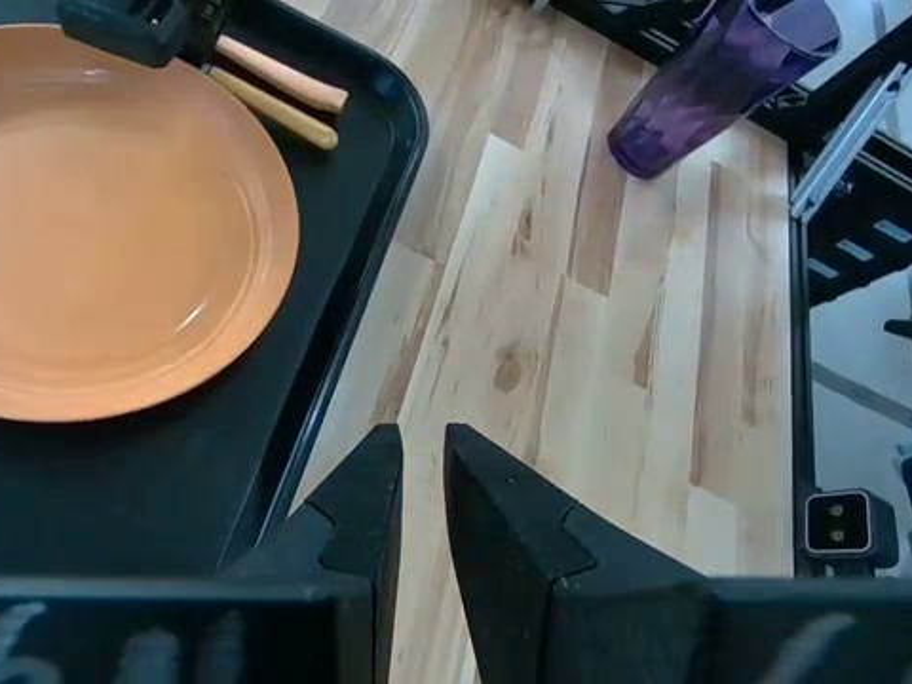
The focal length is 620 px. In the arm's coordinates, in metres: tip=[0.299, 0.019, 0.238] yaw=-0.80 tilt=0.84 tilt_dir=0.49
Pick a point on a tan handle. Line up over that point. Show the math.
Tan handle: at (278, 111)
Spot straight below the gripper: (252, 580)
Error right in the picture ≈ -0.011 m (as if seen from straight overhead; perspective puts the point's pixel right of the landing spot)
Error up in the picture ≈ 0.309 m
Picture right, in the arm's axes = (cos(yaw), sin(yaw)) = (cos(-0.80), sin(-0.80)) = (0.697, -0.717)
Picture up, in the arm's axes = (-sin(yaw), cos(yaw)) = (0.717, 0.697)
Move = error right × picture right + error up × picture up = -0.011 × (0.697, -0.717) + 0.309 × (0.717, 0.697) = (0.214, 0.223) m
Goal = tip + move = (0.299, 0.019) + (0.214, 0.223) = (0.513, 0.242) m
Distance to move = √(0.214² + 0.223²) = 0.309 m
Already lined up (within 0.02 m)? 0.309 ≥ 0.02, so no
